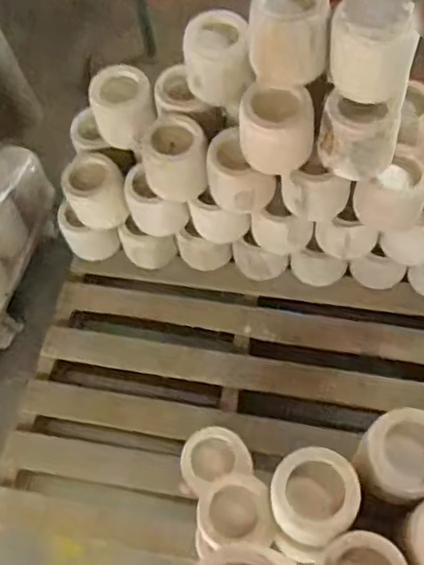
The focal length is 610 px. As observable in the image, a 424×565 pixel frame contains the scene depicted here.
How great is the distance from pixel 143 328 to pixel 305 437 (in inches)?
17.93

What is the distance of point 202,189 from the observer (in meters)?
1.227

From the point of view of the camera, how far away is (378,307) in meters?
1.385

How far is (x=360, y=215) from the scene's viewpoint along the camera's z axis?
3.897ft

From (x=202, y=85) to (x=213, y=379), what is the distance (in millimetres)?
638

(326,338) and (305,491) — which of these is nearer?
(305,491)

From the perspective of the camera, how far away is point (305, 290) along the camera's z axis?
4.599 ft

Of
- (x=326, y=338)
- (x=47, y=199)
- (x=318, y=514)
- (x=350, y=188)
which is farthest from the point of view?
(x=47, y=199)

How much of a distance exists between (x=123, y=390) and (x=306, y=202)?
1.958 ft

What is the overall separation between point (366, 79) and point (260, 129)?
198mm

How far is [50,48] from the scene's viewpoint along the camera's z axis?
6.422ft

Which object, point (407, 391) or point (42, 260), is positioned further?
point (42, 260)

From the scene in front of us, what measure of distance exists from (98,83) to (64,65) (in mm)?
808

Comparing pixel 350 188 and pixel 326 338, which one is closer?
pixel 350 188

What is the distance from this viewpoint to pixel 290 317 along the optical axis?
136.0 centimetres

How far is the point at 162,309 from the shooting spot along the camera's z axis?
1.455m

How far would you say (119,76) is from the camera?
3.980 feet

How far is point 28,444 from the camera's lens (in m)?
1.305

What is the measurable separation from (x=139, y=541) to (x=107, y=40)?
58.48 inches

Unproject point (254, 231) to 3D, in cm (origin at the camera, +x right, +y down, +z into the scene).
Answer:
(9.1, -11.0, 130.4)

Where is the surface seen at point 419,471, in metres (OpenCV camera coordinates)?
(0.297, 0.270, 0.843)

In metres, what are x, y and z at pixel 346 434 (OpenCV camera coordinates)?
(0.295, 0.332, 1.301)

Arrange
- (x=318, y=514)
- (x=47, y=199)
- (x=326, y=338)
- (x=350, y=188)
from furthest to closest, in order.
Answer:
(x=47, y=199) → (x=326, y=338) → (x=350, y=188) → (x=318, y=514)
